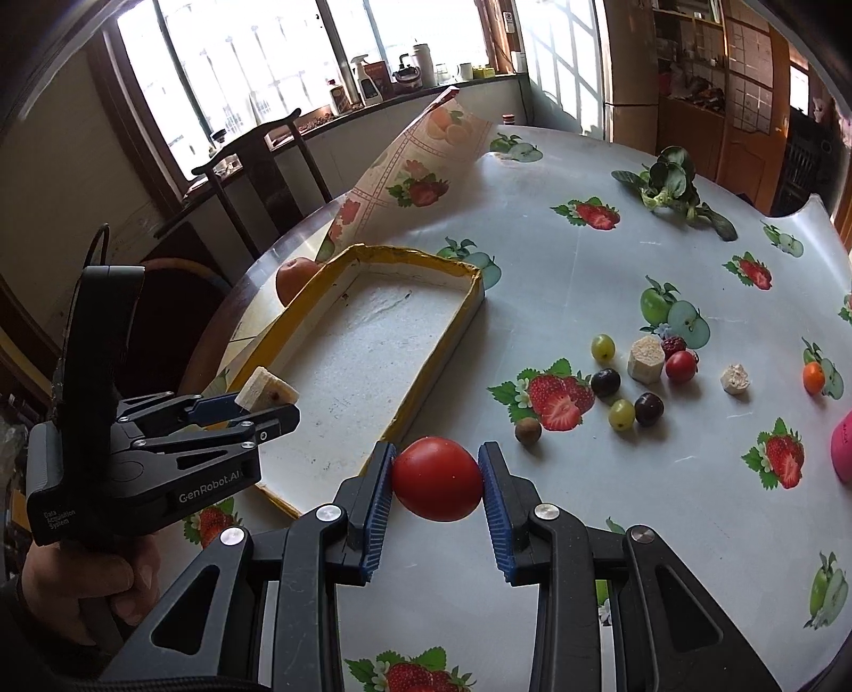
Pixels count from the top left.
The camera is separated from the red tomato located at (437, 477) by 4.0 inches.
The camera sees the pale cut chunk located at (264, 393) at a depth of 7.4 inches.
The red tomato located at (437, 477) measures 1.1 inches across.
